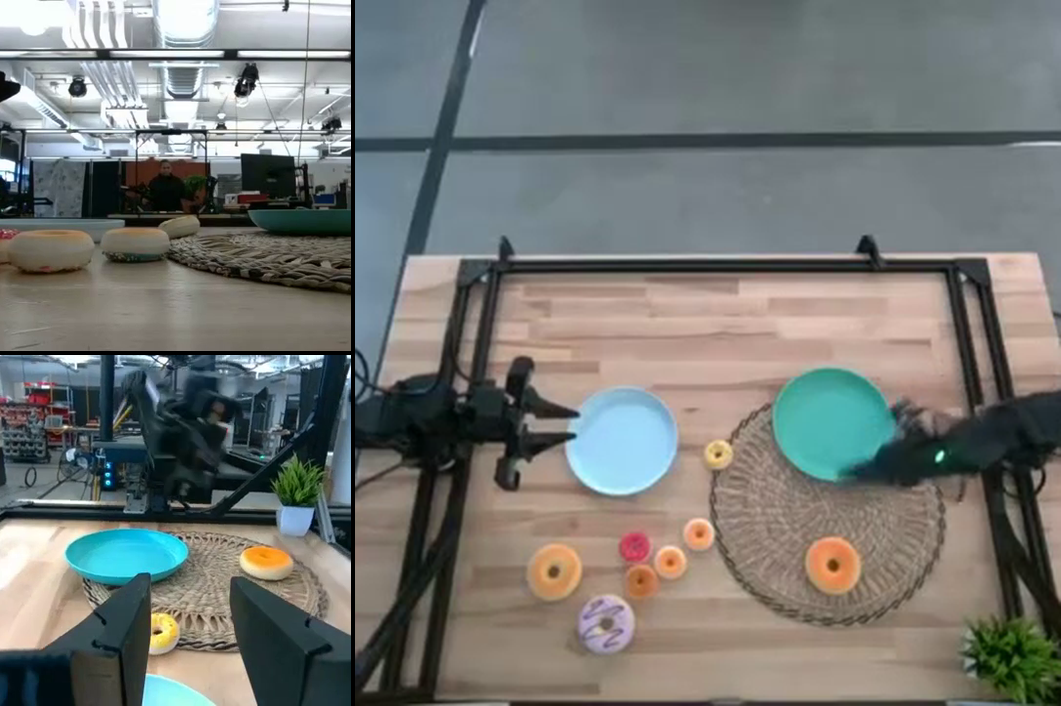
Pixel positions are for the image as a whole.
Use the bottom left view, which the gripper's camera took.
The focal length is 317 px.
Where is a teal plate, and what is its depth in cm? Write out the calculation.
Location: (128, 554)
Opposite edges: (68, 563), (187, 548)
Apparent span = √((187 - 68)² + (563 - 548)²) = 120 px
Real span ≈ 17.3 cm
Distance = focal length · real span / apparent span = 317 · 17.3 / 120 = 45.7 cm
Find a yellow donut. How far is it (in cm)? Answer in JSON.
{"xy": [164, 633], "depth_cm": 31.9}
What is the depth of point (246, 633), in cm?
9.1
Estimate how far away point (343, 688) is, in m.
0.052
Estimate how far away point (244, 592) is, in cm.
9.2
